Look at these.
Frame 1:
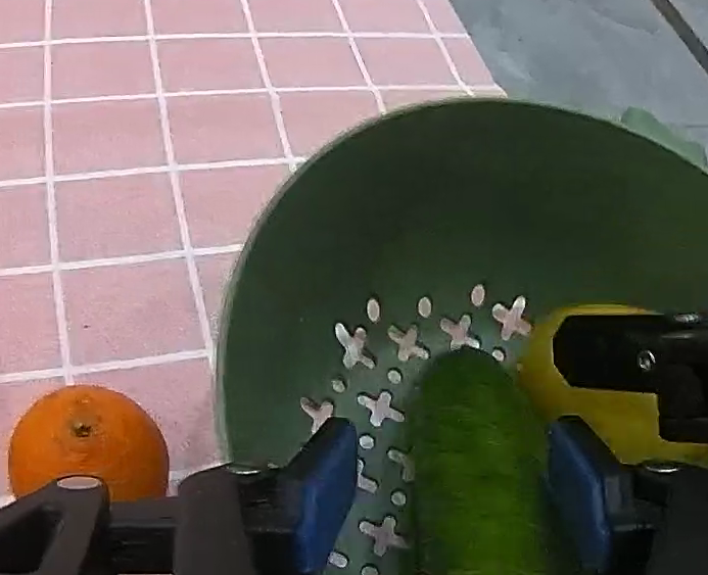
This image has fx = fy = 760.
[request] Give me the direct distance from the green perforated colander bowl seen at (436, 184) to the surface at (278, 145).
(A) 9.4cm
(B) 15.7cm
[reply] A
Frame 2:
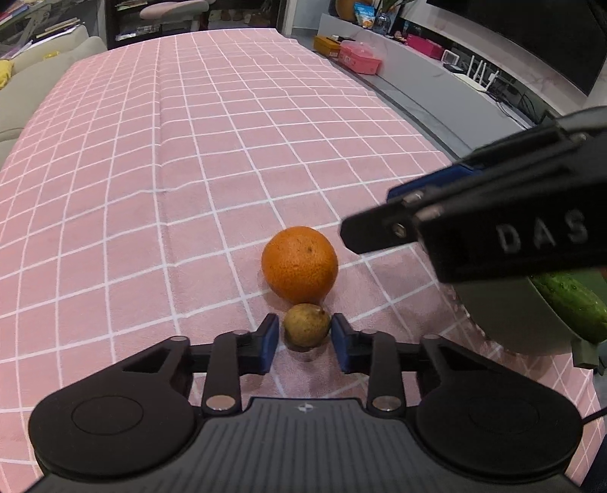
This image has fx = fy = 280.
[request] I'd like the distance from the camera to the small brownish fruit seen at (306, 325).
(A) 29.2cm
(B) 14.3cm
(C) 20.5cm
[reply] B
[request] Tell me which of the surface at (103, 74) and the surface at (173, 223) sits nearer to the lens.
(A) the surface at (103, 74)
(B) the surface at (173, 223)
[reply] B
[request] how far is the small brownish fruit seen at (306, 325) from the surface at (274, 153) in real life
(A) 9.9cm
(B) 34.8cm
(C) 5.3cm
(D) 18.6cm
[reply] D
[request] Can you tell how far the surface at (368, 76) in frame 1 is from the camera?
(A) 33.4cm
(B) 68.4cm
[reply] A
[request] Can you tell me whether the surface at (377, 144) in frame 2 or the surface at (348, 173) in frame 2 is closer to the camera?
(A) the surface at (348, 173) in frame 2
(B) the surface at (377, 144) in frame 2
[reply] A
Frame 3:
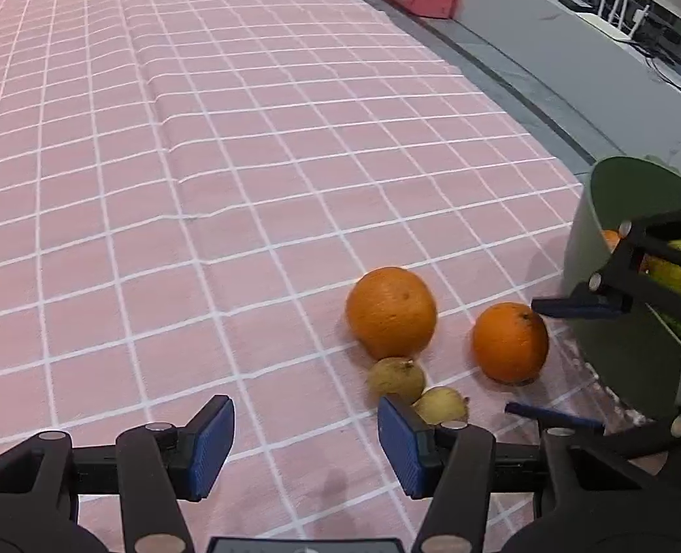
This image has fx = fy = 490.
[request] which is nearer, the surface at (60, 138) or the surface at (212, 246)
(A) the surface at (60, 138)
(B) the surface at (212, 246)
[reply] B
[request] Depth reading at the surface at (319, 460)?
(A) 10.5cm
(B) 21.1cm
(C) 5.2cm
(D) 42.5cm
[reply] B
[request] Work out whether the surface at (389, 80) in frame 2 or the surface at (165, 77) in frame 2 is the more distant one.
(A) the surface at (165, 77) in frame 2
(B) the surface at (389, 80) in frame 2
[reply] B
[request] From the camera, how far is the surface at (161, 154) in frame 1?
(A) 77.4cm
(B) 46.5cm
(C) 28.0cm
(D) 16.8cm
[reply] C
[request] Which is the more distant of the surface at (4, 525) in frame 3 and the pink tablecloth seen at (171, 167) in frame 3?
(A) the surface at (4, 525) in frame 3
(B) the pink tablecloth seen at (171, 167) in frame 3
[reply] B
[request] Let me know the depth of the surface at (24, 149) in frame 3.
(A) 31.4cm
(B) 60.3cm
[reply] A
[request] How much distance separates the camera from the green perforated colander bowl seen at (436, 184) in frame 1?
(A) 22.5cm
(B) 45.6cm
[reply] A
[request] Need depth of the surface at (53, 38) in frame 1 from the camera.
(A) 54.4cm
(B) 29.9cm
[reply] B
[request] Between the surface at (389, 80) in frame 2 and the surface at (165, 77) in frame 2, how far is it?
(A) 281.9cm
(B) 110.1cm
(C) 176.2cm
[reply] C
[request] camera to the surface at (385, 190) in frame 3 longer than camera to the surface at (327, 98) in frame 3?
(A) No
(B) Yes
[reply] A
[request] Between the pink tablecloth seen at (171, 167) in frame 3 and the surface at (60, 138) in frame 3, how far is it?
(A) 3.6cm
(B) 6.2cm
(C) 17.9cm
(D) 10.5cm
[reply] D
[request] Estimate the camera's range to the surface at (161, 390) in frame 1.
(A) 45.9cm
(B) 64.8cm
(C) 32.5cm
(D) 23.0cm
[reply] D
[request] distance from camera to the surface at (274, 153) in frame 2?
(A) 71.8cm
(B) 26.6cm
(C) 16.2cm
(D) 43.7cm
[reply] B
